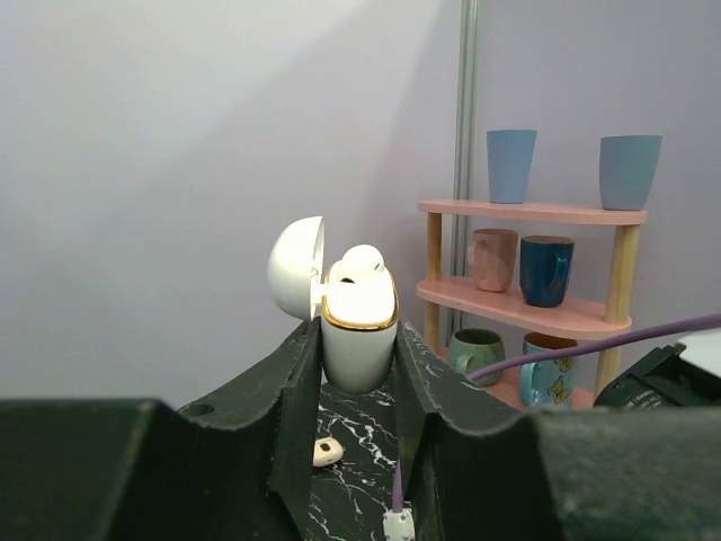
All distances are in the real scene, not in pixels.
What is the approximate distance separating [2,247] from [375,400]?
612 millimetres

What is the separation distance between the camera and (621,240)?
0.627 metres

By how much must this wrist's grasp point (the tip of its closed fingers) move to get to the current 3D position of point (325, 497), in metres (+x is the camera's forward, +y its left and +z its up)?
(0.424, 0.047, -0.273)

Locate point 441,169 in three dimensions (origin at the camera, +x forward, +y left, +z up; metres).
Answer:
(0.994, -0.179, 0.238)

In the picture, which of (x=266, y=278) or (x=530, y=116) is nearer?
(x=266, y=278)

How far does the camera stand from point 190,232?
676 mm

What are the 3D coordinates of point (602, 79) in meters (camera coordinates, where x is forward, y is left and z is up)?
(0.770, -0.425, 0.346)

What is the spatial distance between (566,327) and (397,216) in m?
0.422

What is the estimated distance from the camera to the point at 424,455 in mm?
71

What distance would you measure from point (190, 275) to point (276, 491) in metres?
0.673

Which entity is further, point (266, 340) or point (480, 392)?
point (266, 340)

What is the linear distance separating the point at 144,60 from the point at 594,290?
83.3cm

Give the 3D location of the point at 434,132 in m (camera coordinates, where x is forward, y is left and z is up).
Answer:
(0.960, -0.158, 0.311)

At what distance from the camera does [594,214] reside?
1.961 feet

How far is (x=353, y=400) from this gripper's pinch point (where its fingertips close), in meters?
0.708

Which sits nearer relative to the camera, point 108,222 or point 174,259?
point 108,222

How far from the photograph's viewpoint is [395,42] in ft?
2.800

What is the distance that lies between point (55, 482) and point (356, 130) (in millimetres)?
852

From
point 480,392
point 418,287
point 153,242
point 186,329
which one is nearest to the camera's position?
point 480,392

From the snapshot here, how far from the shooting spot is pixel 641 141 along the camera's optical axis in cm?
60.8

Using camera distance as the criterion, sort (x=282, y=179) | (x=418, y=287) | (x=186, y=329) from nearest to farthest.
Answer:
(x=186, y=329), (x=282, y=179), (x=418, y=287)

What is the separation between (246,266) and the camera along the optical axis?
2.441 feet

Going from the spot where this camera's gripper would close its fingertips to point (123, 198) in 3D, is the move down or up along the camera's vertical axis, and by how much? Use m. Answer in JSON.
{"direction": "up", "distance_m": 0.125}

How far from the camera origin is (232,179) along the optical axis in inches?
27.63

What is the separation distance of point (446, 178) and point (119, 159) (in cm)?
67.2

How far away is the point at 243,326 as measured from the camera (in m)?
0.762

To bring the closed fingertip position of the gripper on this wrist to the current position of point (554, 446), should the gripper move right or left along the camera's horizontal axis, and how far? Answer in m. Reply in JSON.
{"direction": "right", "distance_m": 0.016}
